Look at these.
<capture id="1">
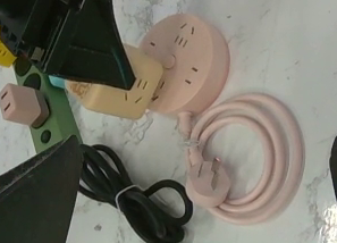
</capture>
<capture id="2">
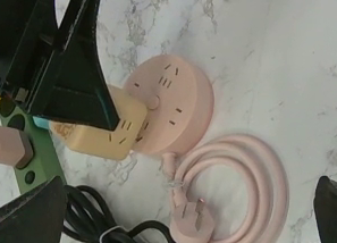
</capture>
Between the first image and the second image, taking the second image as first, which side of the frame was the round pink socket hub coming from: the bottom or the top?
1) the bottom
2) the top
1

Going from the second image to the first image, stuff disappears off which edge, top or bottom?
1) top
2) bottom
1

